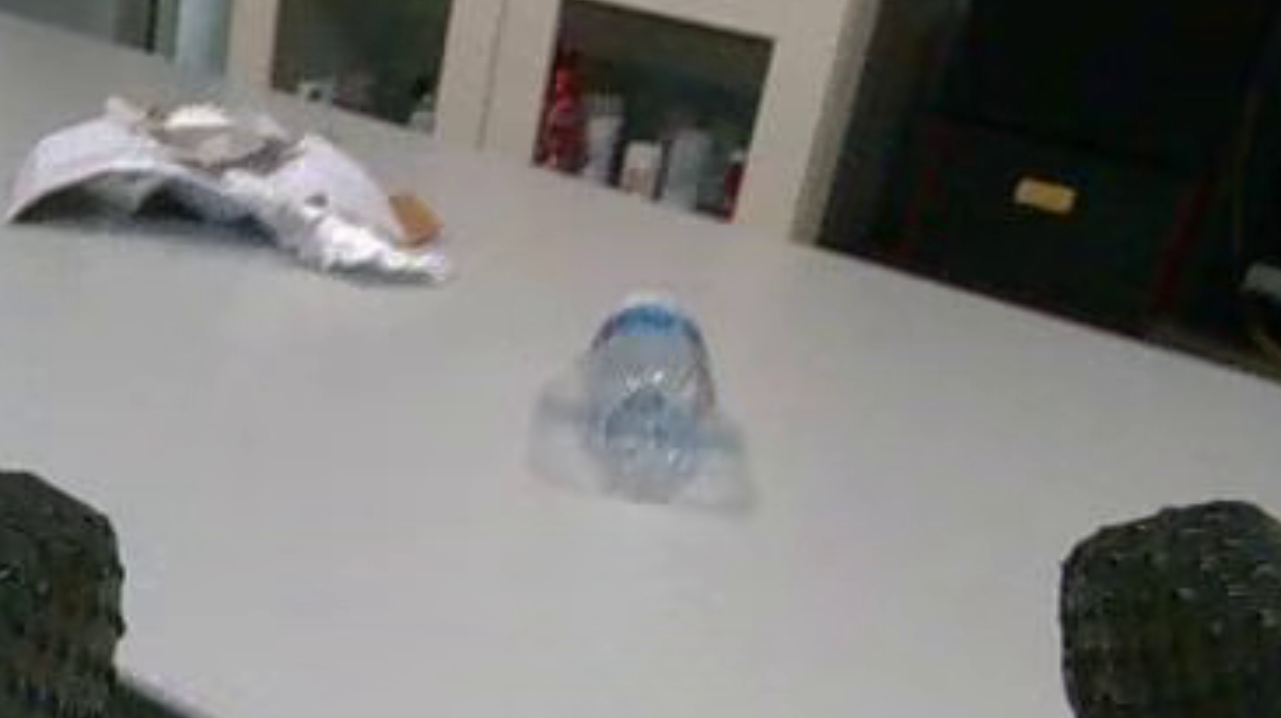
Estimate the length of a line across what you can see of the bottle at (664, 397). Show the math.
Physical size ≈ 5.1 cm
Edge pixels: (586, 397), (712, 397)
Size in the image = 712 - 586 = 126 px
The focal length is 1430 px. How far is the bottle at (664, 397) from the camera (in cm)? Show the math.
Depth = focal length × physical size / size in the image = 1430 × 5.1 / 126 = 57.9 cm
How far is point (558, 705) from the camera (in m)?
0.390
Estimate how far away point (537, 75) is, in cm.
151.6
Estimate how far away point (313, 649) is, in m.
0.394
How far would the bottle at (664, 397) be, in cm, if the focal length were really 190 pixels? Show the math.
Depth = focal length × physical size / size in the image = 190 × 5.1 / 126 = 7.7 cm
